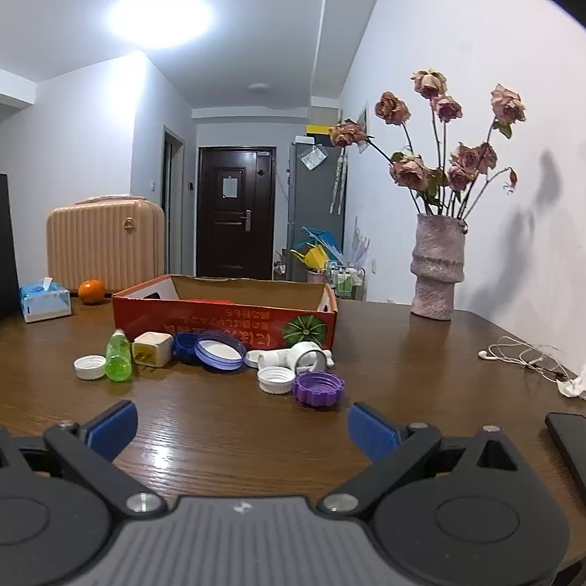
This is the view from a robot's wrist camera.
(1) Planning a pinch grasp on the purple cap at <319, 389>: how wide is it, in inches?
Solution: That'd be about 2.1 inches.
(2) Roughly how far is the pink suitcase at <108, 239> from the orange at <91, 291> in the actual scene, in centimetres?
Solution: About 13.9 centimetres apart.
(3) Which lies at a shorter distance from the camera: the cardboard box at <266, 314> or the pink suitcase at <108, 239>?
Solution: Pretty sure it's the cardboard box.
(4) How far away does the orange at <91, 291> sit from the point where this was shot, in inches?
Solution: 27.8 inches, roughly.
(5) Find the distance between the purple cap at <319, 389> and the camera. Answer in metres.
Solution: The camera is 0.331 metres from the purple cap at <319, 389>.
